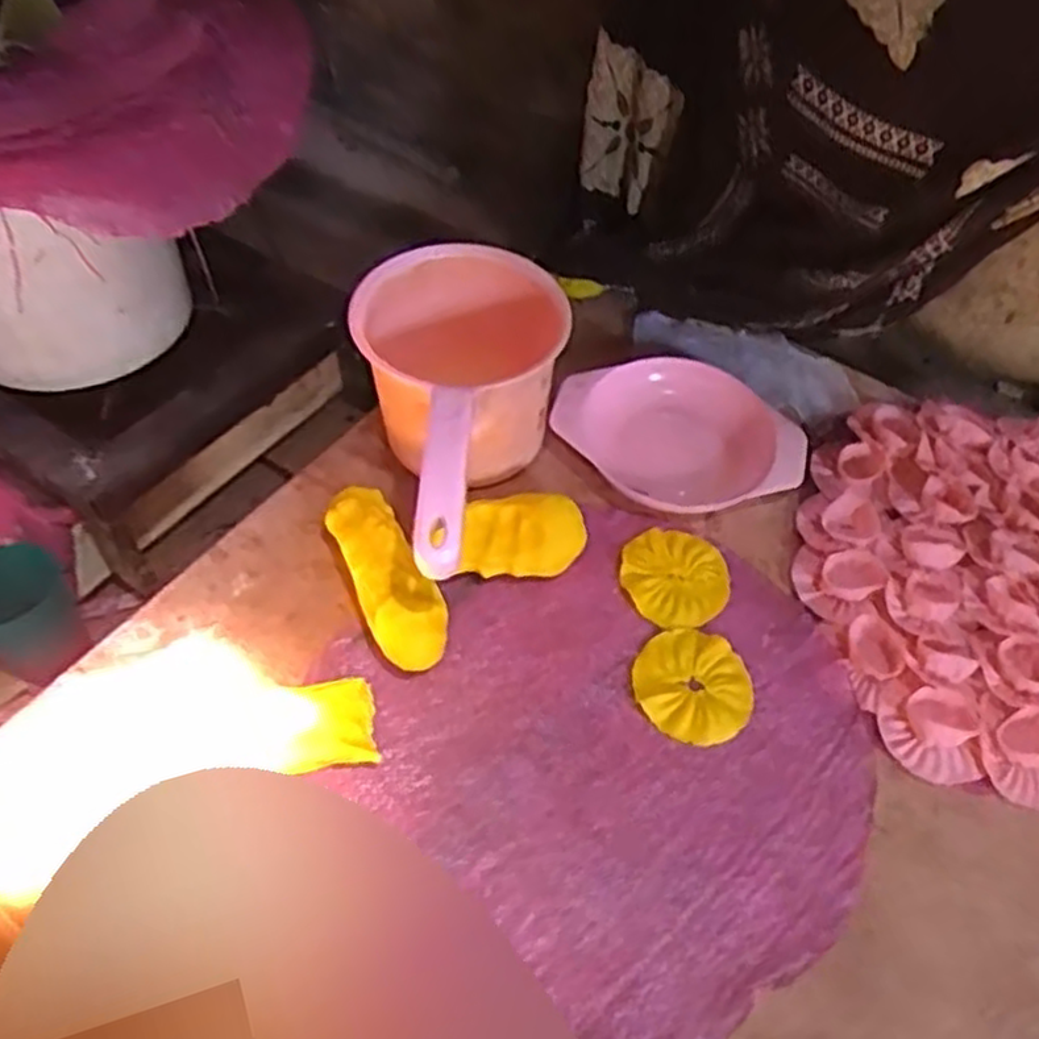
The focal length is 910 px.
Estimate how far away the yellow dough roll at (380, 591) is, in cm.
59.5
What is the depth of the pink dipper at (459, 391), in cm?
61.2
